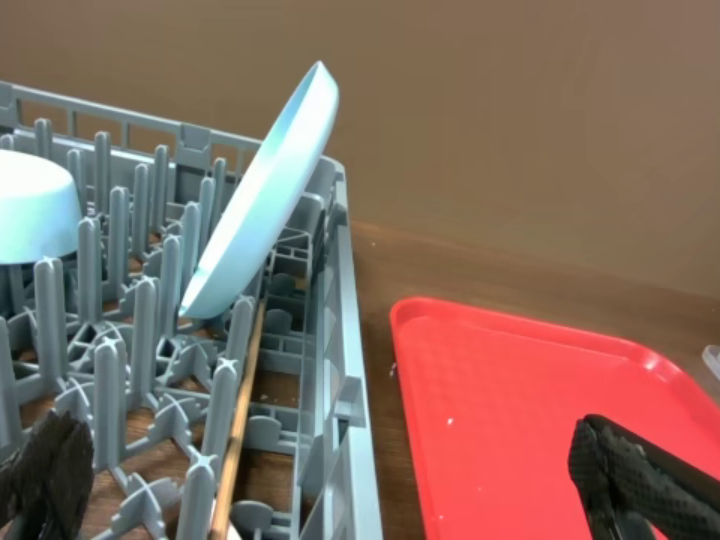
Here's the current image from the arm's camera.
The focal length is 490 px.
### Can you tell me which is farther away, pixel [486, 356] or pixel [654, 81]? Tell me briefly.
Comparing pixel [654, 81] and pixel [486, 356], the more distant object is pixel [654, 81].

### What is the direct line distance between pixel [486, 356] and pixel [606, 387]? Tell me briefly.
Taking depth into account, pixel [486, 356] and pixel [606, 387] are 112 millimeters apart.

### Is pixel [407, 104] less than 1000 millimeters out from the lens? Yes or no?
yes

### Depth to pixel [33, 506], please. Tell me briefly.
Pixel [33, 506] lies at roughly 76 millimeters from the camera.

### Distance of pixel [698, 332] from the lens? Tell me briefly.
From the lens, pixel [698, 332] is about 601 millimeters away.

